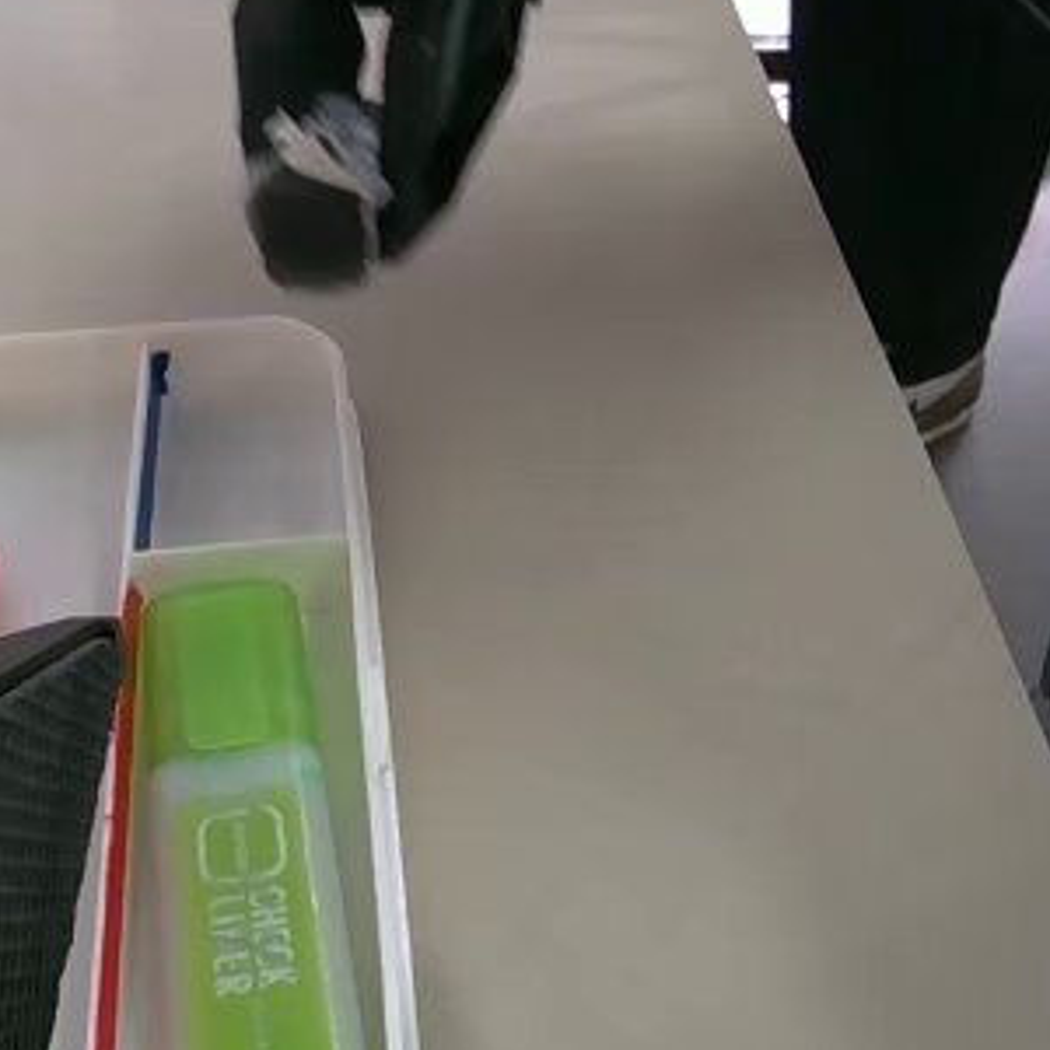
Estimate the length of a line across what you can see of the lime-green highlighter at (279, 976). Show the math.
Real size: about 2.4 cm
Edges: (166, 989), (346, 969)
Apparent size = sqrt((346 - 166)^2 + (989 - 969)^2) = 181 px
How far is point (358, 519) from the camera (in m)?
0.243
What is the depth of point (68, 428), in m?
0.264
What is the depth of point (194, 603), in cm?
22.5
